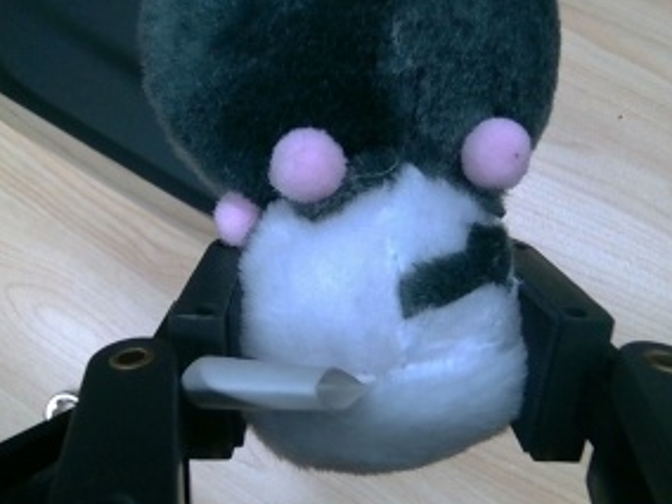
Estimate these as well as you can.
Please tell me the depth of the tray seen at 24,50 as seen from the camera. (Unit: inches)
11.8 inches

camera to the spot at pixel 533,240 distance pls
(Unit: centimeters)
26.8 centimeters

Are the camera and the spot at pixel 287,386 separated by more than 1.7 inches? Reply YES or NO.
YES

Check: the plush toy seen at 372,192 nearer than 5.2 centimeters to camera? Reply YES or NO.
NO

